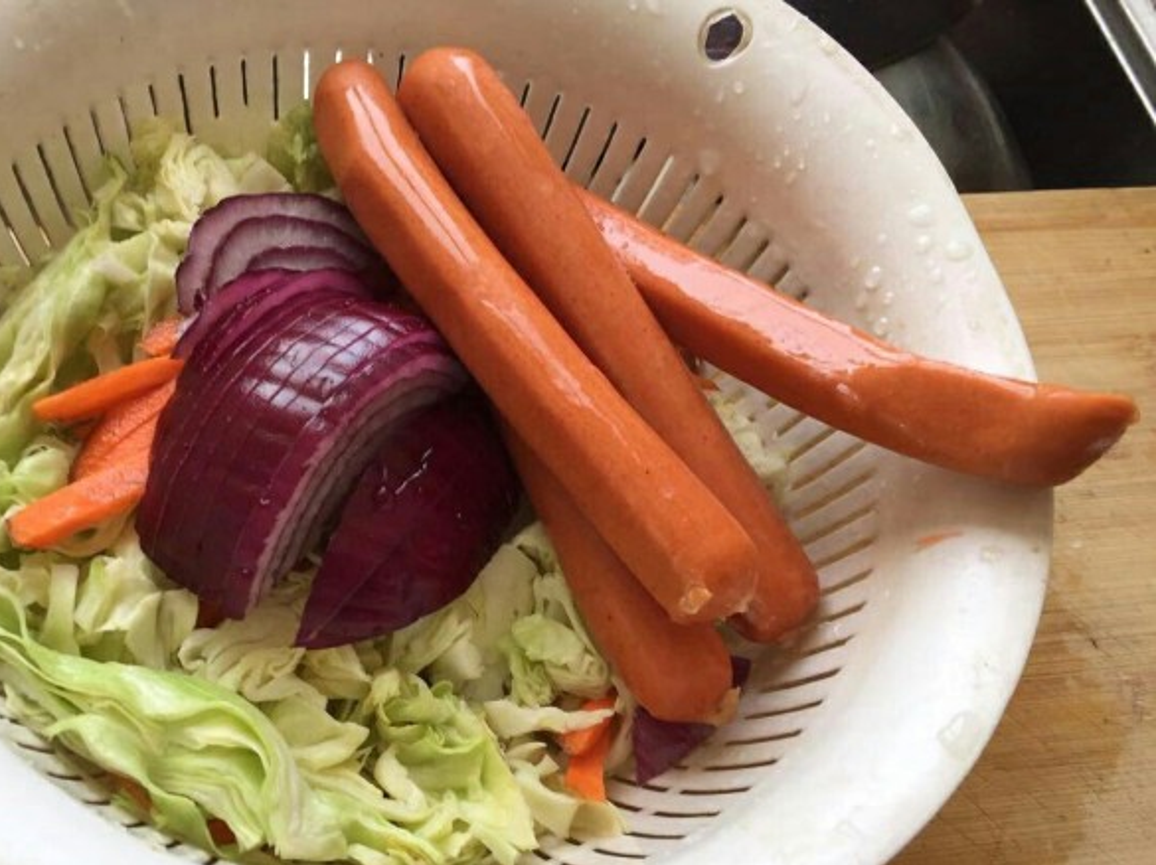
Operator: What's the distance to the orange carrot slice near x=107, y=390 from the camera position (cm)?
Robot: About 40.5 centimeters.
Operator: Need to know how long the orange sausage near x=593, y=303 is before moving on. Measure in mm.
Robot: It's 142 millimeters long.
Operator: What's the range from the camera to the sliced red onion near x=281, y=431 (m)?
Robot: That's 0.371 meters.
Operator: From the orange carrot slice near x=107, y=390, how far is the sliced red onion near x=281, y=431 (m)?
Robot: That's roughly 0.053 meters.
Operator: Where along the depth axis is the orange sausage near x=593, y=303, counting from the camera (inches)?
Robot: Roughly 15.3 inches.
